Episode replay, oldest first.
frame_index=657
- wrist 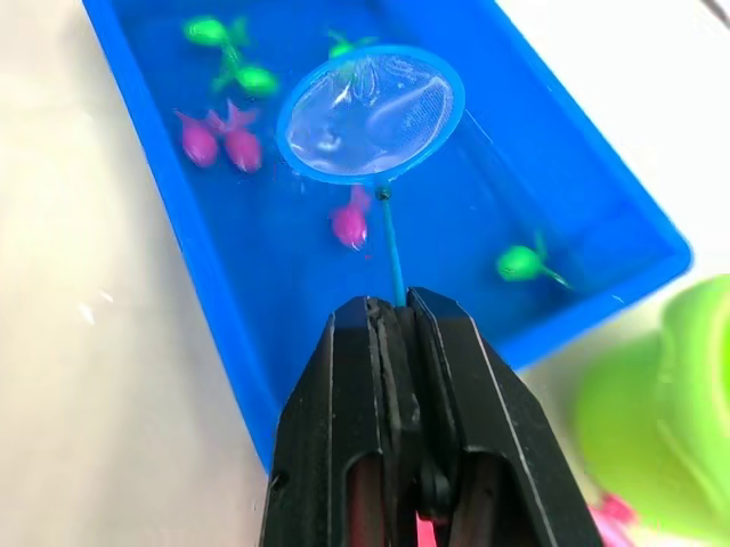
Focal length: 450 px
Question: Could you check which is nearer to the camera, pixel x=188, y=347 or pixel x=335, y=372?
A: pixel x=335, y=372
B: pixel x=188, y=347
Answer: A

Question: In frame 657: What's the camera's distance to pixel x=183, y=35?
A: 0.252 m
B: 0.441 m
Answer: A

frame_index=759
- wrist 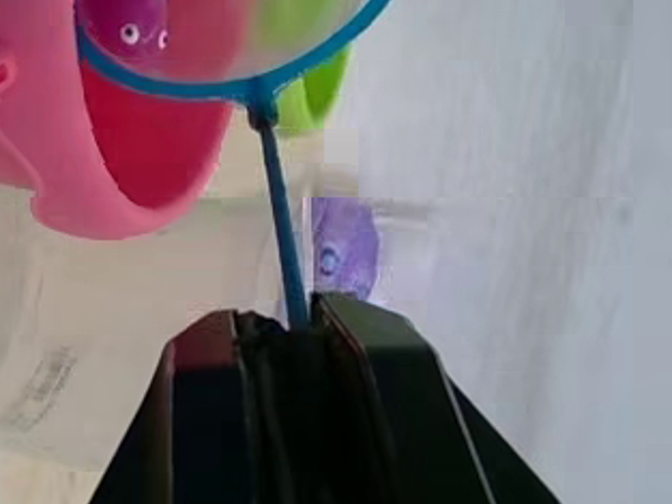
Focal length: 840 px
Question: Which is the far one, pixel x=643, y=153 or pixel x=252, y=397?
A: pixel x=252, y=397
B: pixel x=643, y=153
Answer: B

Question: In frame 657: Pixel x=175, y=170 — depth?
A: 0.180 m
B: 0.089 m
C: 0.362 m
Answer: A

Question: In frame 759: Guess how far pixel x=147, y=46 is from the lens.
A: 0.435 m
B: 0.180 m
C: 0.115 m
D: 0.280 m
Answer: B

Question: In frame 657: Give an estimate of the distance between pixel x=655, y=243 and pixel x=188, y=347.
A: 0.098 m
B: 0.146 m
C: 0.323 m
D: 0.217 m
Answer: D

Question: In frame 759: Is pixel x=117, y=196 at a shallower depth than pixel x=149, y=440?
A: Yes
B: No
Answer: B

